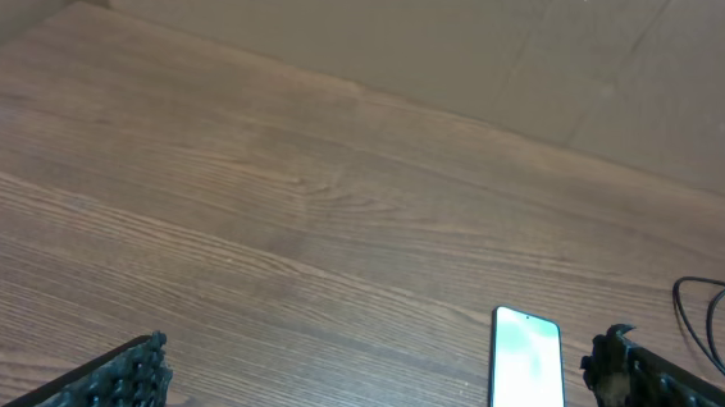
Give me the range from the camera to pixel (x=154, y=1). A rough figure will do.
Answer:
Estimated at 689 mm.
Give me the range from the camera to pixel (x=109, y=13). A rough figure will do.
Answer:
Estimated at 700 mm.
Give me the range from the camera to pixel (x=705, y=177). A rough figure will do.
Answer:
Estimated at 699 mm.
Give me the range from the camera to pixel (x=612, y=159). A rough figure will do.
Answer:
Estimated at 712 mm.
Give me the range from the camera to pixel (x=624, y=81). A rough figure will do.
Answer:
Estimated at 622 mm.
